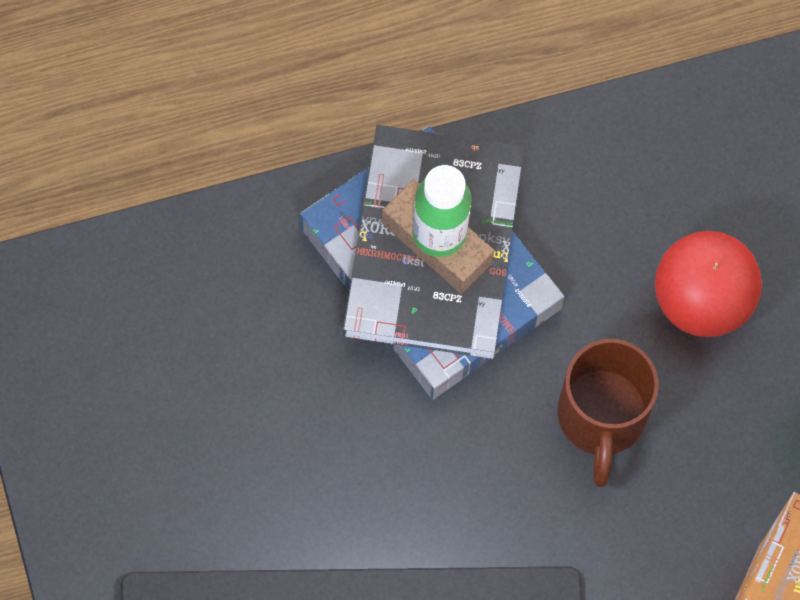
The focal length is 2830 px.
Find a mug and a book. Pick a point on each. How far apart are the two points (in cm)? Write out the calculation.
Mug: at (607, 400), depth ≈ 225.8 cm
Book: at (405, 280), depth ≈ 223.4 cm
Offset across the image ≈ 18.7 cm
Depth offset = 225.8 − 223.4 = 2.4 cm
Distance = √(offset across the image² + depth offset²) = √(18.7² + 2.4²) = 18.9 cm
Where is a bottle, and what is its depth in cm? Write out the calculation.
Position in the image: (441, 212)
Edges: (414, 208), (469, 213)
Apparent size = √((469 − 414)² + (213 − 208)²) = 55 px
True size ≈ 4.2 cm
Distance = focal length × true size / apparent size = 2830 × 4.2 / 55 = 216.1 cm
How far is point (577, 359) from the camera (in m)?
2.191
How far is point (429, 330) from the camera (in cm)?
222.2
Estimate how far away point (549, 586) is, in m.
2.202
